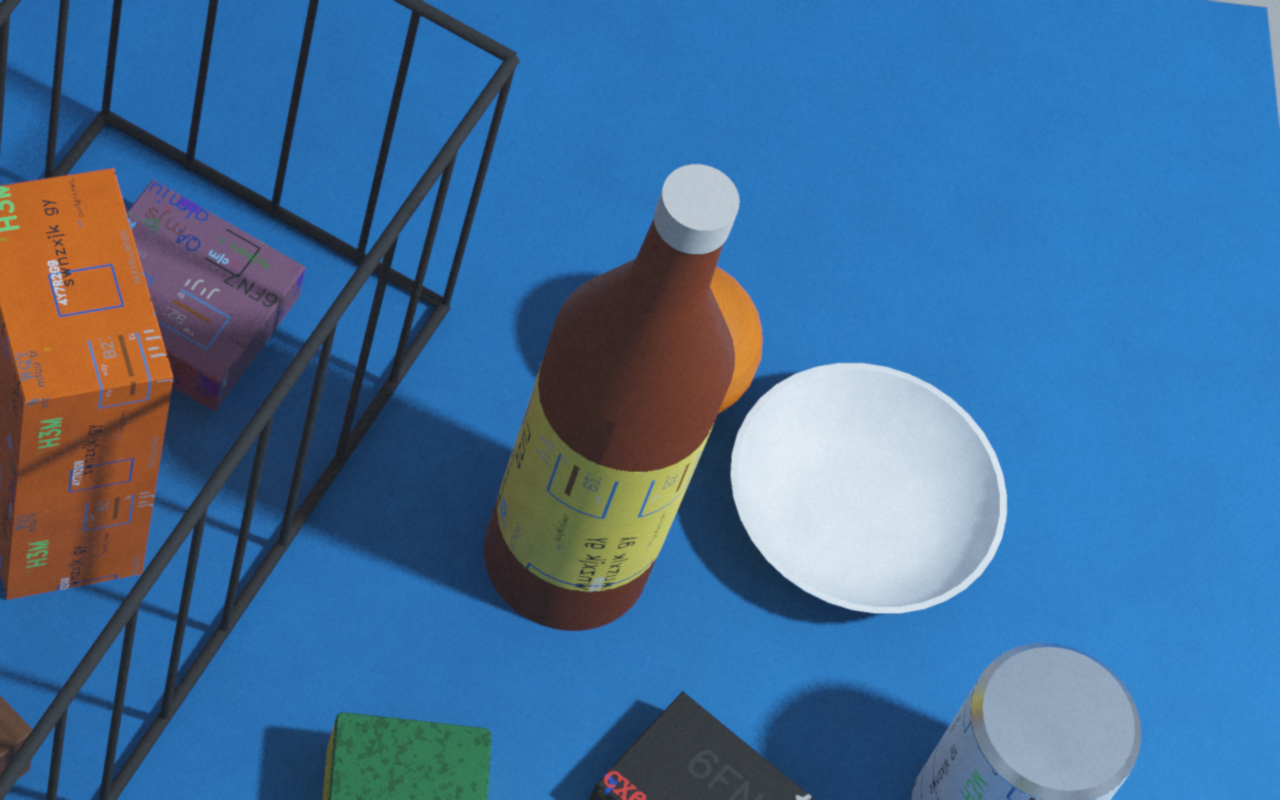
Which is nearer to the camera, would you say: the bottle at pixel column 617, row 419 or the bowl at pixel column 868, row 488? Tell me briefly.
=> The bottle is closer to the camera.
From this vantage point, how far off is the point at column 1057, row 685? A rough figure will do. Tell me briefly.
=> Roughly 1.5 m.
Need depth of the box at pixel column 209, row 290 from the camera. A rough figure will do. Tell me briefly.
=> It's about 1.7 m away.
For this image, is the point at column 1033, row 729 less than 3 m away from the camera? Write 1 for yes and 0 for no.
=> 1
Is it more than 2 m from the camera to the point at column 5, row 32? Write 1 for yes and 0 for no.
=> 0
depth of the point at column 930, row 778
A rough figure will do. Tell me briefly.
=> It's about 1.6 m away.
